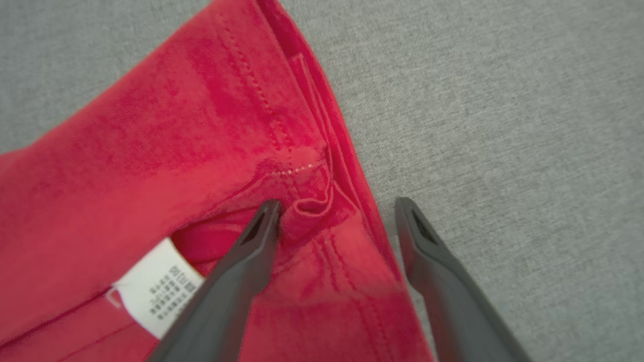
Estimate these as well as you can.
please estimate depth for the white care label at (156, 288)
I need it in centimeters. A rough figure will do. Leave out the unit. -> 9
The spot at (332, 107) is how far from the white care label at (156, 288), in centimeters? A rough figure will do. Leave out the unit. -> 8
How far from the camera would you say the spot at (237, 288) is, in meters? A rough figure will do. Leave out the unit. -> 0.07
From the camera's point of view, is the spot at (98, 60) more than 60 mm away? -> yes
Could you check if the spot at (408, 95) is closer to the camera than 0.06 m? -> no
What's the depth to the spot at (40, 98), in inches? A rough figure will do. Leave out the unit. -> 5
